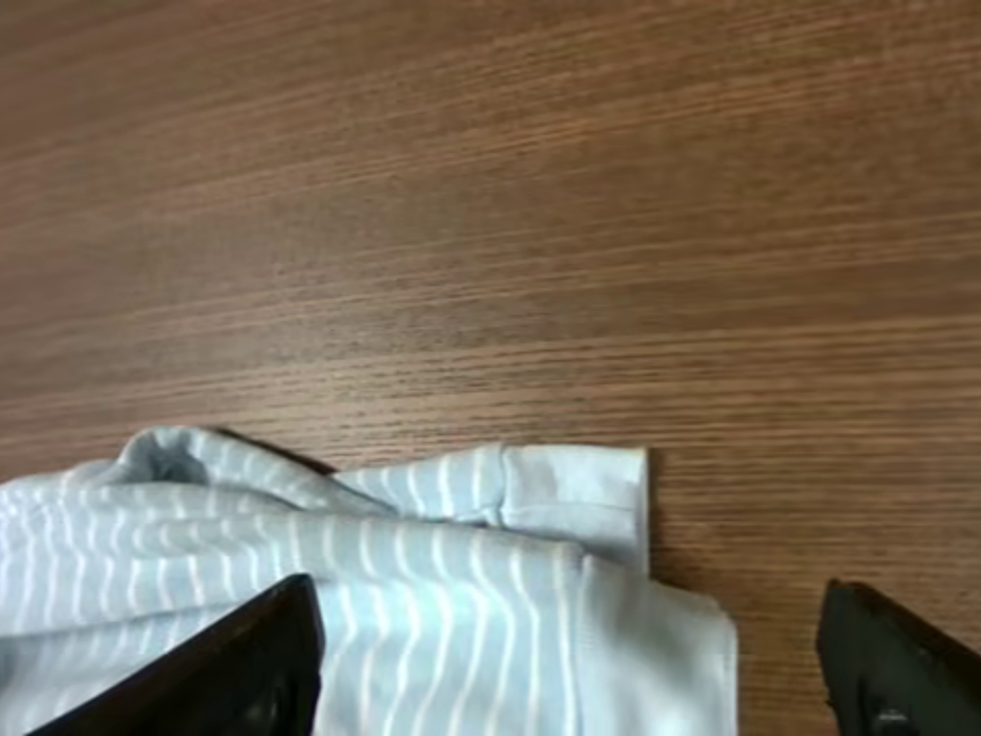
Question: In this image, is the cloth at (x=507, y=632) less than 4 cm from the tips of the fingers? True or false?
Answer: false

